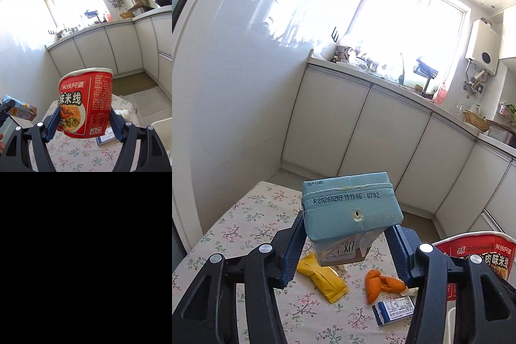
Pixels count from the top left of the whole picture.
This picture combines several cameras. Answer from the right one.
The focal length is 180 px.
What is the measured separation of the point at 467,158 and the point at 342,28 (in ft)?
4.69

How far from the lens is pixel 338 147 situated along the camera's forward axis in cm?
107.8

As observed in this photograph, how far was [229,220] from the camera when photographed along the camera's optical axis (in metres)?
0.38

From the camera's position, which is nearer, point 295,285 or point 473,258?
point 473,258

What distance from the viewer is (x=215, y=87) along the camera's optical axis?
34.2 cm

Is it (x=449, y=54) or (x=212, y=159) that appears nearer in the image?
(x=212, y=159)

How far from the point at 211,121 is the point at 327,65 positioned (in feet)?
2.40

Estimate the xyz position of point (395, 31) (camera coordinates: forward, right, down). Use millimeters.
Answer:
(1255, 488, -1352)

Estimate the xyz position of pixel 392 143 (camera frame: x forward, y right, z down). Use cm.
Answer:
(103.4, 29.4, -17.5)

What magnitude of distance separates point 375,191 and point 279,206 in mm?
471

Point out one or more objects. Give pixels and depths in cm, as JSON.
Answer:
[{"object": "table", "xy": [255, 213], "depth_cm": 44.6}]

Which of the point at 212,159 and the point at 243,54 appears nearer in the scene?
the point at 243,54

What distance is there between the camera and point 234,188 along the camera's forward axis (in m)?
0.66

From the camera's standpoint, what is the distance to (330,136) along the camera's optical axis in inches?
41.64

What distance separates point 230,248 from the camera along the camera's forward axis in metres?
0.32

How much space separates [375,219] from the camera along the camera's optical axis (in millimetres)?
88

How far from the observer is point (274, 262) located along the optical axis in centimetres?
6.7

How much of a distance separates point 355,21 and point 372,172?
1.48m
